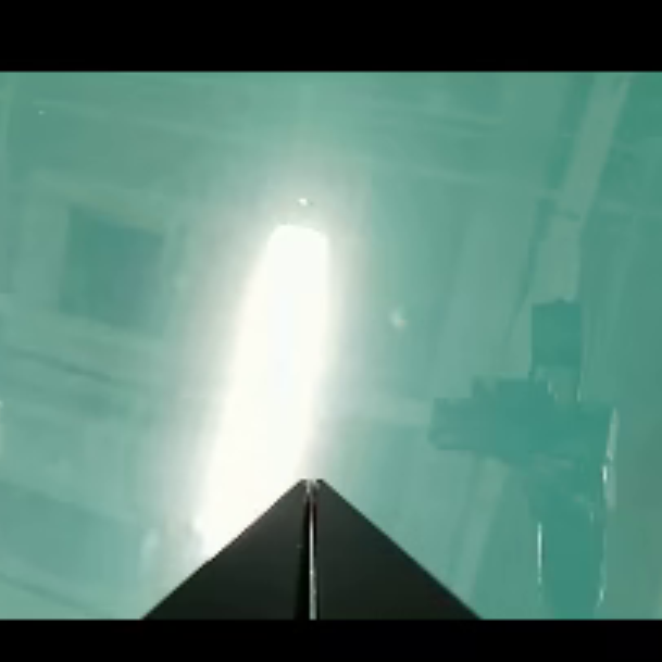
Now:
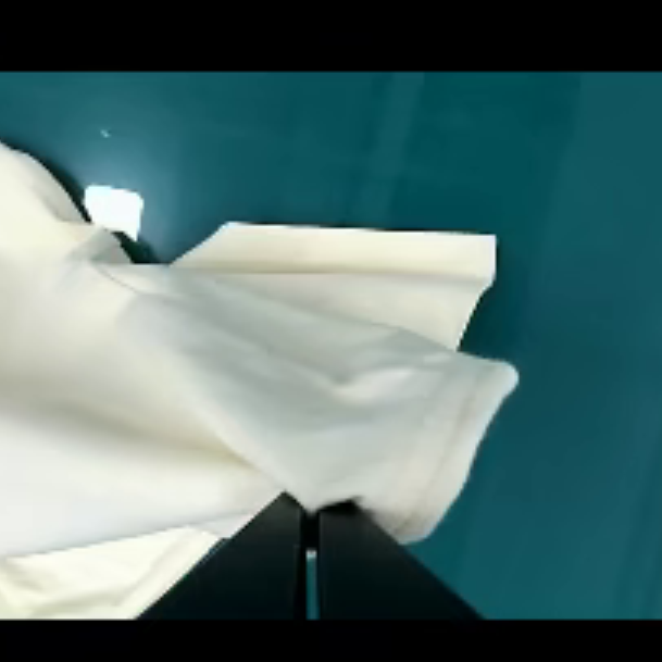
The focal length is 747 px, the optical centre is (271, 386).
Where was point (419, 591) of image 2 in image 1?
on the gripper
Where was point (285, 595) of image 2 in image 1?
on the gripper
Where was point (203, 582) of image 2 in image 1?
on the gripper
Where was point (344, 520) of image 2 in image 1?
on the gripper
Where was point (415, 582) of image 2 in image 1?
on the gripper
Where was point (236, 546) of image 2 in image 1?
on the gripper
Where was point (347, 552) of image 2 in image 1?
on the gripper
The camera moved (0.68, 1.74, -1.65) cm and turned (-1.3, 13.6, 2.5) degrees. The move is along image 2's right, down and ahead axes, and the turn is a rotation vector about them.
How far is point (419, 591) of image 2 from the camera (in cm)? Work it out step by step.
Match in image 1: it moves with the camera, so can't triangulate
Estimated depth ≈ 11.1 cm
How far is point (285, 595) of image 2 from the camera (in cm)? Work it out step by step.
Match in image 1: it moves with the camera, so can't triangulate
Estimated depth ≈ 11.3 cm
